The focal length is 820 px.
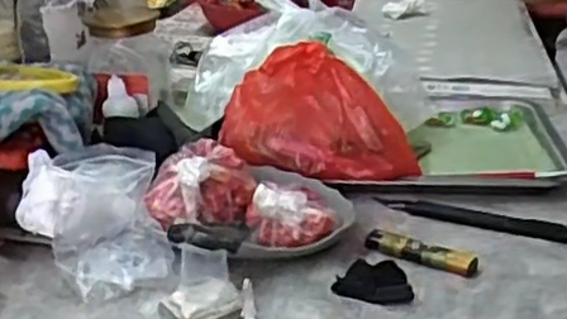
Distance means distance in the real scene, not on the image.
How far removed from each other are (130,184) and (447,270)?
0.23 m

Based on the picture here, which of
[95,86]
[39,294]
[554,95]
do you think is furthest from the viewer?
[554,95]

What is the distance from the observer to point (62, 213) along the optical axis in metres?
0.57

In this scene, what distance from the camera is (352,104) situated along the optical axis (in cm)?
66.8

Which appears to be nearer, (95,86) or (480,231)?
(480,231)

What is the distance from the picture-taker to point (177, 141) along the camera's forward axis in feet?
2.32

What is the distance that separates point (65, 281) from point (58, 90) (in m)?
0.18

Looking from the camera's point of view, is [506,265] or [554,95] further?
[554,95]

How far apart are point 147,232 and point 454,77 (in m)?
0.51

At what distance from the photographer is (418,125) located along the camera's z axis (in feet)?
2.58

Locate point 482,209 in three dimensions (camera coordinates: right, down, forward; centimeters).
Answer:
(15.7, 3.9, 65.3)

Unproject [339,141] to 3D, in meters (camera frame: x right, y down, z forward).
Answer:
(0.045, -0.015, 0.662)

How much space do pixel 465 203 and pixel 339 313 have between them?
0.591 feet

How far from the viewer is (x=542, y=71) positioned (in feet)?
3.22

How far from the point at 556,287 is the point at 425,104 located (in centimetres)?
28.8

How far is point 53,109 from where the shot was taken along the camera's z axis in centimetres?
61.5

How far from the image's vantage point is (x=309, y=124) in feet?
2.17

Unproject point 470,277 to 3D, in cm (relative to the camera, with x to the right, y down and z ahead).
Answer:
(12.7, 8.1, 56.7)

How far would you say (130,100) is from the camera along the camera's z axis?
2.416 ft

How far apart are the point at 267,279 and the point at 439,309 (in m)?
0.12

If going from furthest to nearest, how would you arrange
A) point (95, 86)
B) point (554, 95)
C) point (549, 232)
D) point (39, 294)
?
1. point (554, 95)
2. point (95, 86)
3. point (549, 232)
4. point (39, 294)

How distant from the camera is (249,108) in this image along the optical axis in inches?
26.71

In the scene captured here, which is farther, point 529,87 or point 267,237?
point 529,87
